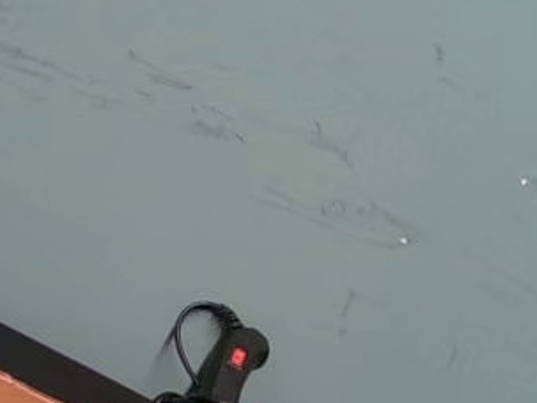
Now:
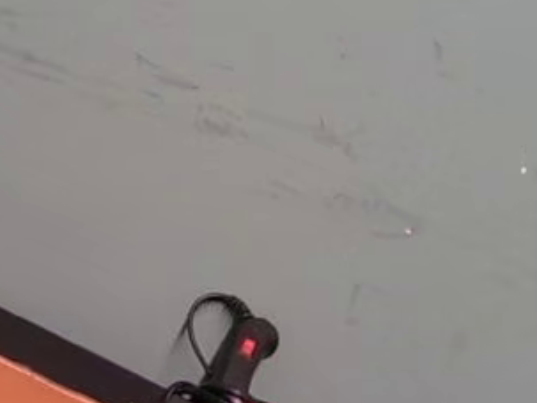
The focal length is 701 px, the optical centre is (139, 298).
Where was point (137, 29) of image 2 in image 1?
[130, 25]
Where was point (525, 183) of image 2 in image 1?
[522, 196]
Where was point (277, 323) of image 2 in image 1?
[267, 334]
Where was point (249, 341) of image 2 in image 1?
[238, 351]
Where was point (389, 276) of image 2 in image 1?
[383, 286]
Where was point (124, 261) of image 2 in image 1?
[110, 266]
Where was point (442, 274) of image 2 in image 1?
[437, 285]
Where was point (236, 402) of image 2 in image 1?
out of view
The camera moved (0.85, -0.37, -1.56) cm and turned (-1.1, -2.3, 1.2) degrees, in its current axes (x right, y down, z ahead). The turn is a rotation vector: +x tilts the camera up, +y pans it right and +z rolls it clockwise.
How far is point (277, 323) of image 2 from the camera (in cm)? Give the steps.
Match in image 1: (267, 334)
Lens distortion: small
Corrected for the turn = (267, 334) rotated by (1.1, 2.3, -1.2) degrees = (297, 318)
Parallax in x = 297 - 277 = 20 px
Pixels from centre = 297 - 139 = 158 px
Depth = (focal length × move right - pixels from centre × move ahead) / parallax = (701 × 0.85 - 158 × (-1.56)) / 20 = (595.85 - (-246.48)) / 20 = 842.33 / 20 = 42.1 cm
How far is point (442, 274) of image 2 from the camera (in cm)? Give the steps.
Match in image 1: (437, 285)
Lens distortion: small
Corrected for the turn = (437, 285) rotated by (1.1, 2.3, -1.2) degrees = (471, 265)
Parallax in x = 471 - 442 = 29 px
Pixels from centre = 471 - 139 = 332 px
Depth = (focal length × move right - pixels from centre × move ahead) / parallax = (701 × 0.85 - 332 × (-1.56)) / 29 = (595.85 - (-517.92)) / 29 = 1113.77 / 29 = 38.4 cm
